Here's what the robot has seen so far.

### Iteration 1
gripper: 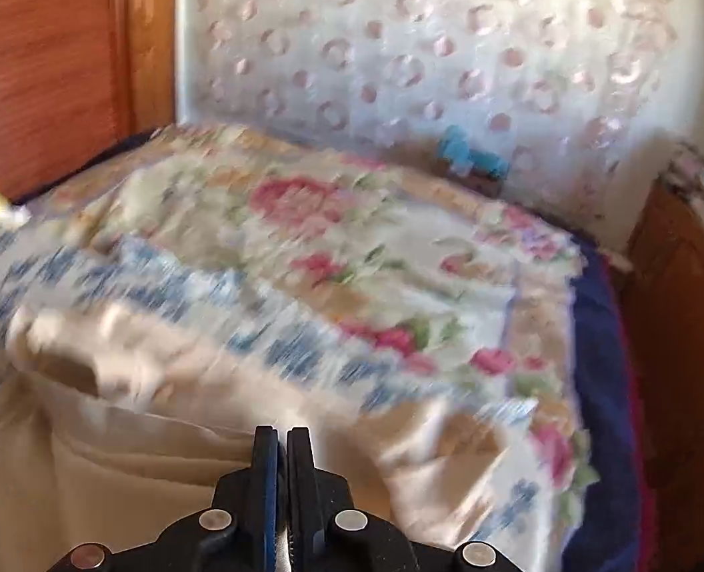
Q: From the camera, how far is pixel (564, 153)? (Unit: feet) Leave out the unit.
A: 5.2
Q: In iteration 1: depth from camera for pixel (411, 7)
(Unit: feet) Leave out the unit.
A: 4.8
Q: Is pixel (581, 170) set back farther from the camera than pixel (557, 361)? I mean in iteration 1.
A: Yes

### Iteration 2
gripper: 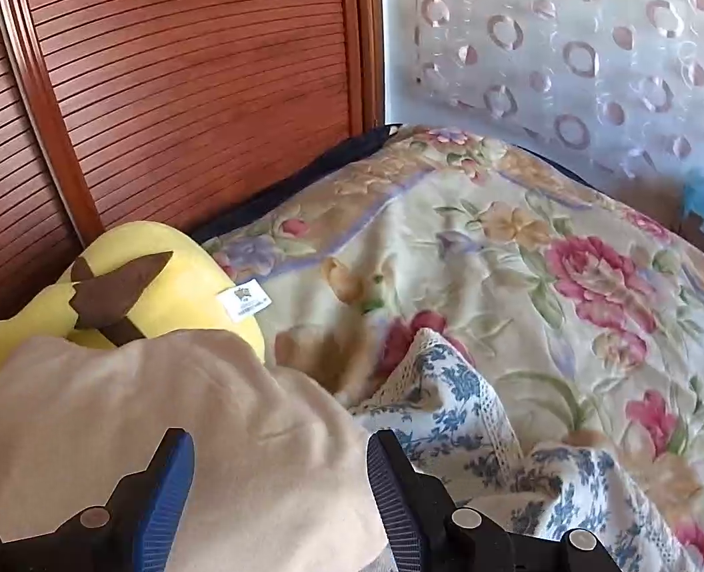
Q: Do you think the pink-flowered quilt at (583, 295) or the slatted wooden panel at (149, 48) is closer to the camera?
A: slatted wooden panel
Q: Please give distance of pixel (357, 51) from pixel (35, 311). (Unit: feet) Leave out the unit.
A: 2.7
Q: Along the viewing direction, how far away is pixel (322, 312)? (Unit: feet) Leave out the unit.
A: 1.8
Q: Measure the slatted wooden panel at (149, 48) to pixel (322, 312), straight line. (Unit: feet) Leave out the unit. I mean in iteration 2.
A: 1.5
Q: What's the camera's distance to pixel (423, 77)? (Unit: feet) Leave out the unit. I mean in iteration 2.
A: 5.3
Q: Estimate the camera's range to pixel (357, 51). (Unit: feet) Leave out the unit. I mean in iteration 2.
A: 2.8
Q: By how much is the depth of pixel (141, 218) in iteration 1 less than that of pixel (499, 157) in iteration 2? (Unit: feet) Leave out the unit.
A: 0.5
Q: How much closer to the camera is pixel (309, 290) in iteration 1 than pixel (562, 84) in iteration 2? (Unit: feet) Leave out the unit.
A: 1.9
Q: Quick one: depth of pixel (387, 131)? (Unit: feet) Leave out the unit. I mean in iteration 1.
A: 6.0
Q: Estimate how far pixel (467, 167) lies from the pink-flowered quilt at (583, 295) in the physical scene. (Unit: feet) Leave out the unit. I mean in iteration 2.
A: 1.3
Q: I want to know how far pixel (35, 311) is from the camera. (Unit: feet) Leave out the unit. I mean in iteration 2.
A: 0.9
